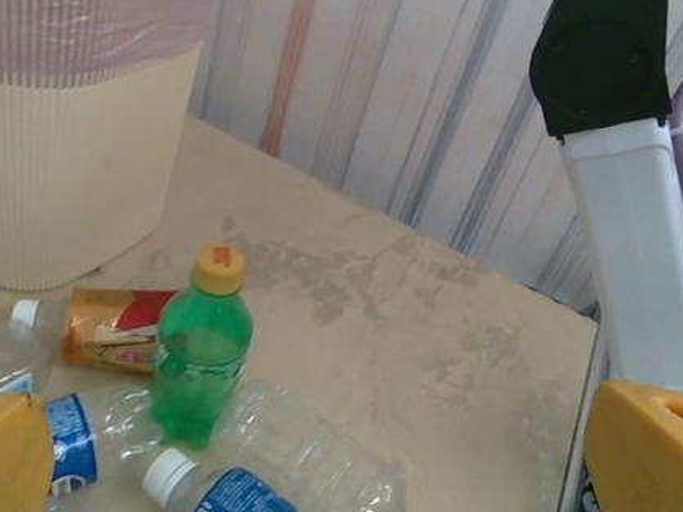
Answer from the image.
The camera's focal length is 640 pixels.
Could you work out how far sideways the hand needs to shift to line up with the green bottle? In meters, please. A rough figure will do. Reply in plain English.

It's 0.06 m left.

Along the gripper's pointing direction, would the green bottle lie beyond a 0.3 m advance? Return a boolean.

False

